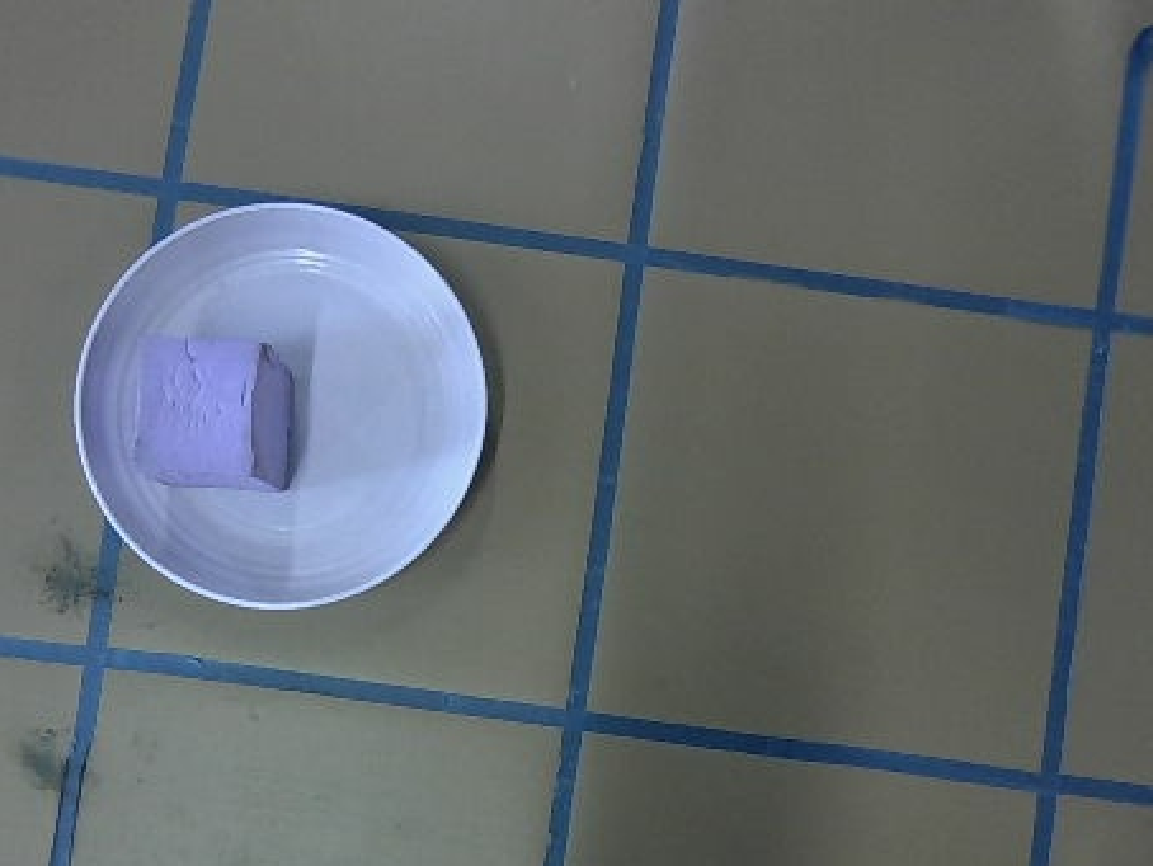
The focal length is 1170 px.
The true width of the purple block near 214,397 is 72 millimeters.
The plate near 351,306 measures 200 millimeters across.
The estimated depth of the plate near 351,306 from the camera is 595 millimeters.
